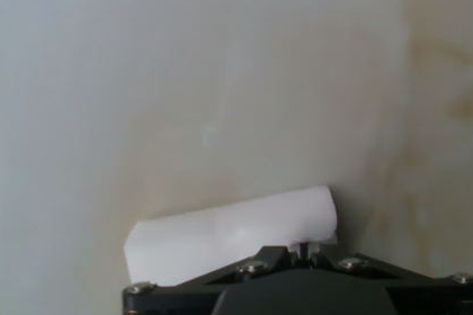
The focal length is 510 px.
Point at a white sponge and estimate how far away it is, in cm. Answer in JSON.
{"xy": [181, 245], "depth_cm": 22.5}
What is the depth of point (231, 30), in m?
0.254
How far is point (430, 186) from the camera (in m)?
0.274
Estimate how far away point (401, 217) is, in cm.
27.5
